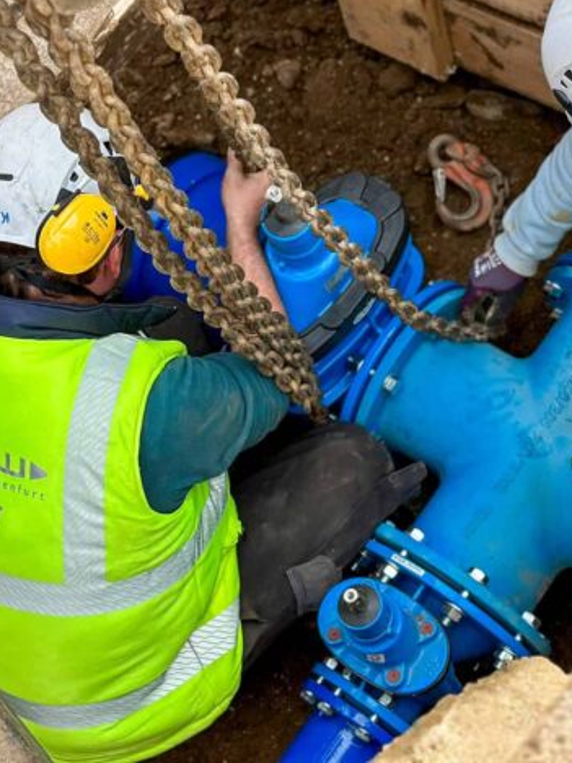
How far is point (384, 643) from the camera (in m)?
3.00
